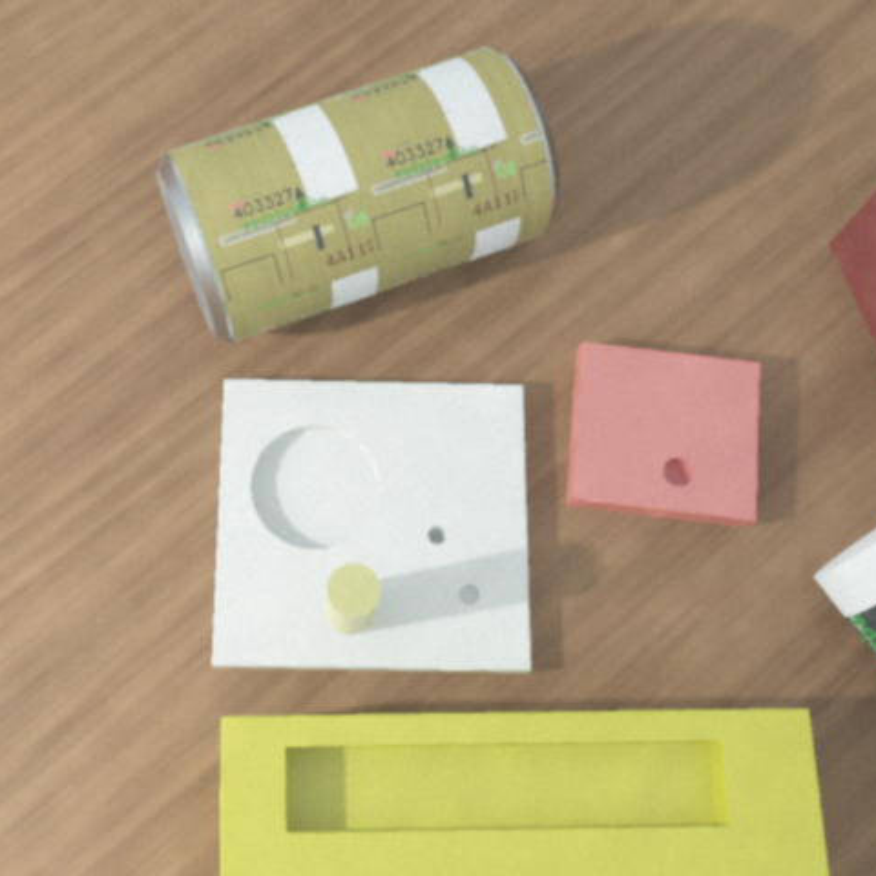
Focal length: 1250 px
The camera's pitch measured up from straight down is 18°.
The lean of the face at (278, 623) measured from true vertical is 90°.
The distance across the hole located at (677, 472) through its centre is 1.0 centimetres.
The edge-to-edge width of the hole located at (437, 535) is 0.6 centimetres.
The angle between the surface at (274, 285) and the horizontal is 60°.
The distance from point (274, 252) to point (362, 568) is 10.1 centimetres.
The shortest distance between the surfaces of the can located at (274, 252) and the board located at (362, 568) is 1.3 centimetres.
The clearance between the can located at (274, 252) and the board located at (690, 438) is 3.9 centimetres.
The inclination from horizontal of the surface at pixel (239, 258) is 37°.
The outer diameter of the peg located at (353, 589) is 1.6 centimetres.
